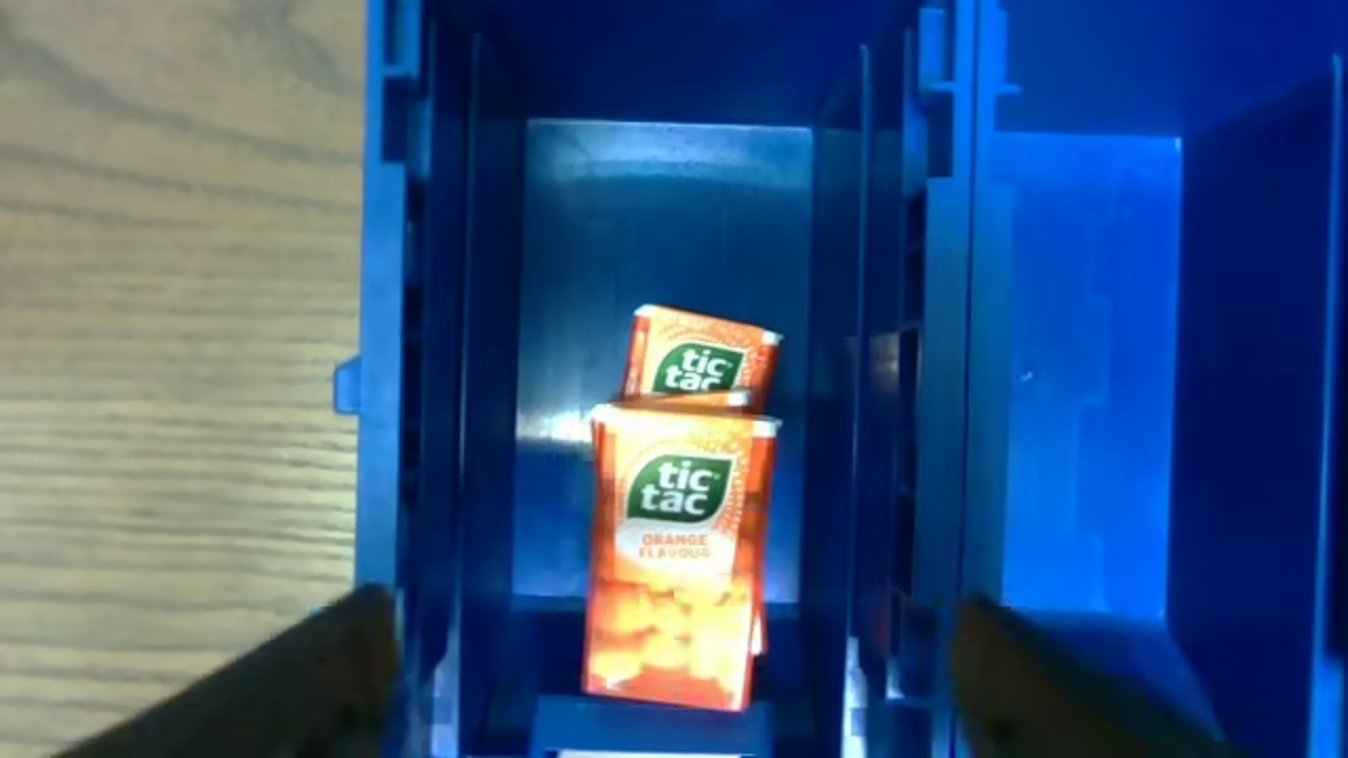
How long is the orange box at (x=681, y=460) in reality? Round it.
=> 0.07 meters
Could you tell me the width of the orange box at (x=681, y=460)? Round it.
=> 0.04 meters
depth from camera for the orange box at (x=681, y=460)
Round it.
=> 0.14 meters
